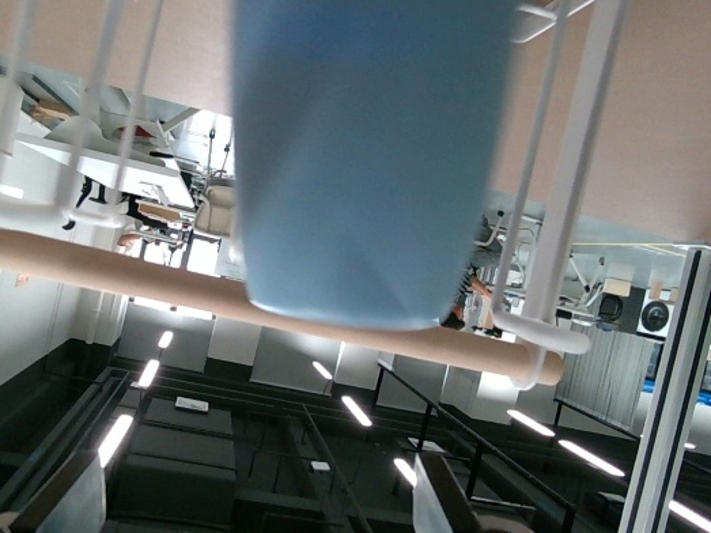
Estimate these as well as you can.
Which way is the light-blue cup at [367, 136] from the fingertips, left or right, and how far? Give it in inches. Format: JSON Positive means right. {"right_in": 1.1}
